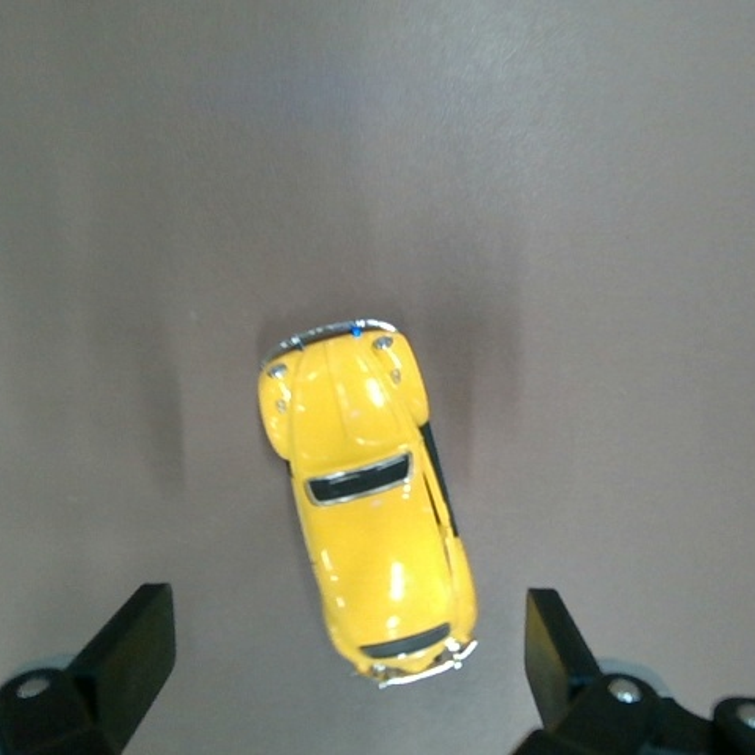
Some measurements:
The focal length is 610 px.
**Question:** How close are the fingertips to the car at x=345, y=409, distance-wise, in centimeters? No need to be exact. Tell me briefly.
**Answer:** 5 centimeters, roughly.

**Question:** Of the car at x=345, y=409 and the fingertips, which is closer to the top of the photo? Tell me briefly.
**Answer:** The car at x=345, y=409 is closer to the top edge than the fingertips.

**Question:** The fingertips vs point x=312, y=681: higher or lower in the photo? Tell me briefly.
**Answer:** In the photo, the fingertips appear higher than point x=312, y=681.

